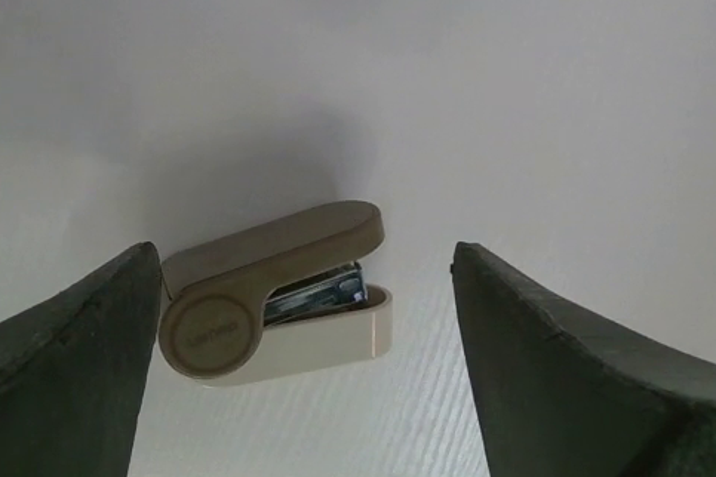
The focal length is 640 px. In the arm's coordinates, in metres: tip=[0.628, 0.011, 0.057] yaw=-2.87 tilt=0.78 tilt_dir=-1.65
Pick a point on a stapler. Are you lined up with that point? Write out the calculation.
Stapler: at (276, 313)
Where the gripper would land if lowered straight down: (285, 238)
Offset right in the picture ≈ -0.004 m
Offset up in the picture ≈ -0.019 m
Picture right, in the arm's axes = (cos(yaw), sin(yaw)) = (cos(-2.87), sin(-2.87)) = (-0.963, -0.268)
Picture up, in the arm's axes = (-sin(yaw), cos(yaw)) = (0.268, -0.963)
Move = offset right · picture right + offset up · picture up = -0.004 · (-0.963, -0.268) + (-0.019) · (0.268, -0.963) = (-0.001, 0.019) m
Target = tip + move = (0.628, 0.011) + (-0.001, 0.019) = (0.627, 0.030) m
Distance to move = √((-0.001)² + 0.019²) = 0.019 m
Lined up (within 0.02 m)? 0.019 < 0.02, so yes
